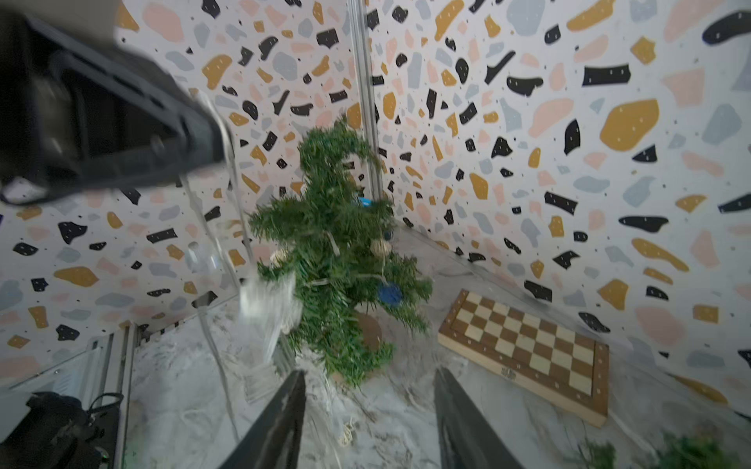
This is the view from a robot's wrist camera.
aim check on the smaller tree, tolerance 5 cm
no
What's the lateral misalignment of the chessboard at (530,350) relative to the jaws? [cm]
To line the gripper up with the chessboard, it needs to move 26.0 cm to the right.
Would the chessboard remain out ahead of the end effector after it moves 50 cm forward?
no
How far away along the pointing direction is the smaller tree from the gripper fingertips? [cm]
Along the gripper's pointing direction, the smaller tree lies ahead of the fingertips by 18.9 cm.
